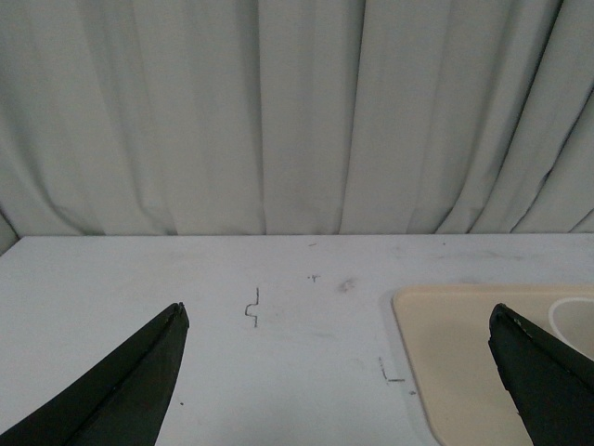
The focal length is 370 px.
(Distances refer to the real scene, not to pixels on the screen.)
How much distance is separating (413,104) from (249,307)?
333mm

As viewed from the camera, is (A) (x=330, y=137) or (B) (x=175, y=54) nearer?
(B) (x=175, y=54)

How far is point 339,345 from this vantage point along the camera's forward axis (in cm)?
41.9

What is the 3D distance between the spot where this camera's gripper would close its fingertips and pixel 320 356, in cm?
32.7

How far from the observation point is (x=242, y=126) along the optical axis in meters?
0.493

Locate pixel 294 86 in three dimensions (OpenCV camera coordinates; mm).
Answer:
(-2, -174, 454)

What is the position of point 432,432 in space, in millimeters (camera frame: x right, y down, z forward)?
(122, 183, 330)

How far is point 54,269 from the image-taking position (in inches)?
21.17

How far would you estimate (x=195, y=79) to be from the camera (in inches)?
17.81

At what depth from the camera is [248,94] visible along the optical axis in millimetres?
469

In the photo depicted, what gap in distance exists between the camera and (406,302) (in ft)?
1.577

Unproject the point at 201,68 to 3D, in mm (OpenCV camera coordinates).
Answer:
(-115, -193, 445)

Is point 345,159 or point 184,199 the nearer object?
point 345,159

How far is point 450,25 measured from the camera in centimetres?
42.9

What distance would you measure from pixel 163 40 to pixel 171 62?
25 mm

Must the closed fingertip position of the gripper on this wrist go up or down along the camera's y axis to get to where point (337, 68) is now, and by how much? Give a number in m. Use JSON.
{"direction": "up", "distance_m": 0.214}

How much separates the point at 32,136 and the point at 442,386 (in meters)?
0.600

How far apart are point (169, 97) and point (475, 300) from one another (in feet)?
1.552

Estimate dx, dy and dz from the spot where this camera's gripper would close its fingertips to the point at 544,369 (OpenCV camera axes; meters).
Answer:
(0.045, 0.009, -0.022)

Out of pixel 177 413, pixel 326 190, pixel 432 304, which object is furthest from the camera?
pixel 326 190

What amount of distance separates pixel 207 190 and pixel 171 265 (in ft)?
0.401

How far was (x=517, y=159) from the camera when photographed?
52.8 cm

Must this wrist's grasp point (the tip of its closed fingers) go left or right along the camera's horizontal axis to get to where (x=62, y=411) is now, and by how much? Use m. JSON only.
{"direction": "left", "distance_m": 0.049}

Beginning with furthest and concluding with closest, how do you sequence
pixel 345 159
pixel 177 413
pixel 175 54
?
pixel 345 159, pixel 175 54, pixel 177 413

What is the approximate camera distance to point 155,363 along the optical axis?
0.082 metres

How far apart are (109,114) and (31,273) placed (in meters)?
0.261

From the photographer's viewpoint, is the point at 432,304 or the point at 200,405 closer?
the point at 200,405
